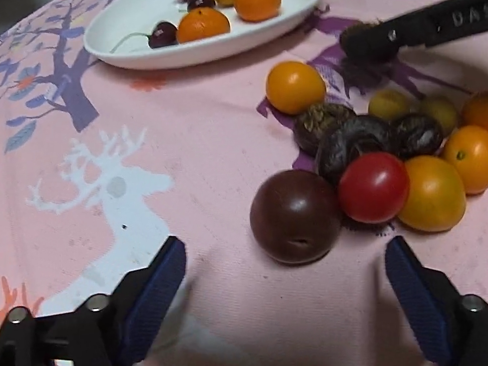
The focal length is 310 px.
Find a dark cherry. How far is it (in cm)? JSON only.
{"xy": [295, 212], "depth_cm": 12.0}
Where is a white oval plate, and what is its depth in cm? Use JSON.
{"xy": [151, 3], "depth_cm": 32.7}
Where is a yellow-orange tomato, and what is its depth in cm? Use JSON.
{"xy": [473, 150], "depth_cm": 13.7}
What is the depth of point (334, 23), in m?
0.279
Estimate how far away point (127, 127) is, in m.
0.200
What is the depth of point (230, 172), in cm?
17.4
